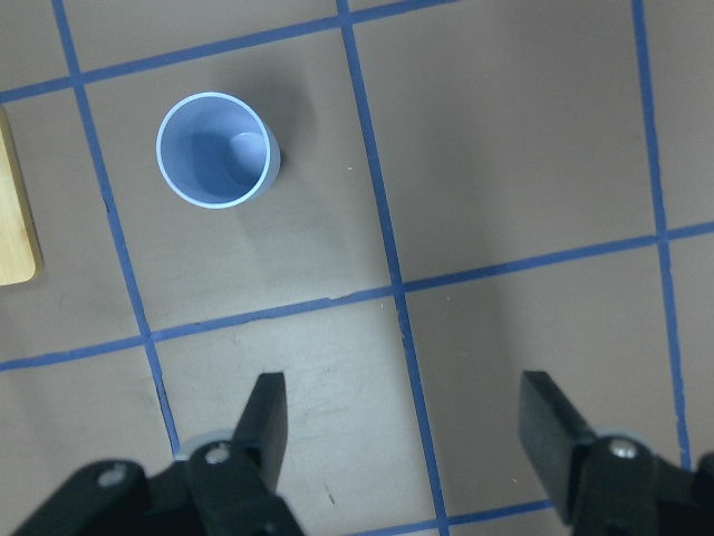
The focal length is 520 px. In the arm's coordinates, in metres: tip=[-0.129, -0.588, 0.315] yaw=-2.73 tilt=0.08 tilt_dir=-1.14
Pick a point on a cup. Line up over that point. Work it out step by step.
Cup: pixel (216, 150)
Spot straight below the gripper: (388, 264)
Error right in the image ≈ -0.145 m
Error up in the image ≈ 0.103 m
Image right, in the arm's axes = (cos(yaw), sin(yaw)) = (cos(-2.73), sin(-2.73)) = (-0.916, -0.400)
Image up, in the arm's axes = (-sin(yaw), cos(yaw)) = (0.400, -0.916)
Move = error right × image right + error up × image up = -0.145 × (-0.916, -0.400) + 0.103 × (0.400, -0.916) = (0.174, -0.036) m
Target = tip + move = (-0.129, -0.588) + (0.174, -0.036) = (0.045, -0.624) m
Length of the move = √(0.174² + (-0.036)²) = 0.178 m
Lined up before the move (within 0.02 m)? 0.178 ≥ 0.02, so no
